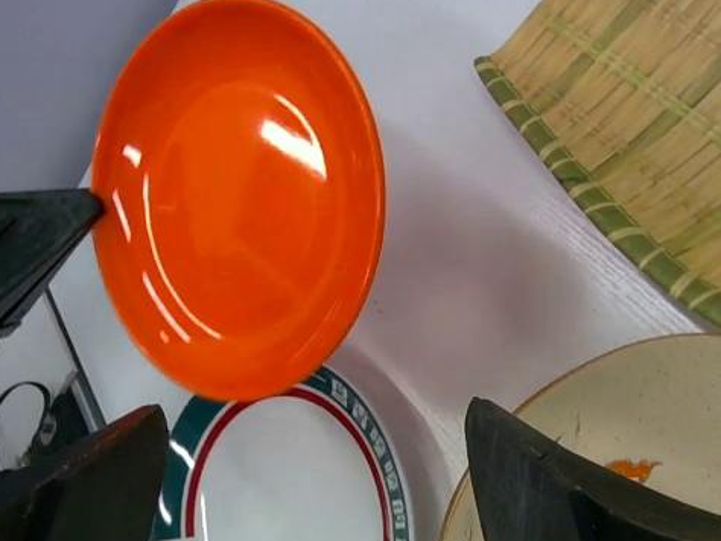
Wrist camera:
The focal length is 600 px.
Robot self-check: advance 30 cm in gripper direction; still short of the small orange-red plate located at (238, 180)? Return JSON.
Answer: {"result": false}
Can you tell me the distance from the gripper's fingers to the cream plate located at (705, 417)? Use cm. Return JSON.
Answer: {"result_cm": 15.5}
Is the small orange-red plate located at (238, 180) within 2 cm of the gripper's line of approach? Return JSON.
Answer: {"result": false}
